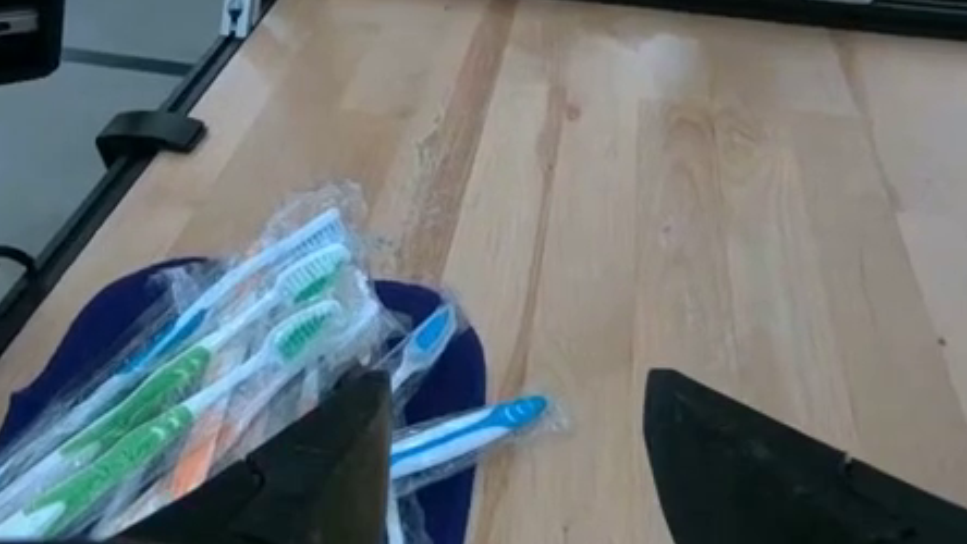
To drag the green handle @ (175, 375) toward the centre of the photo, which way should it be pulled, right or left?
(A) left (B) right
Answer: (B)
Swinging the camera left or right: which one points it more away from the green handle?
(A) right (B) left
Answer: (A)
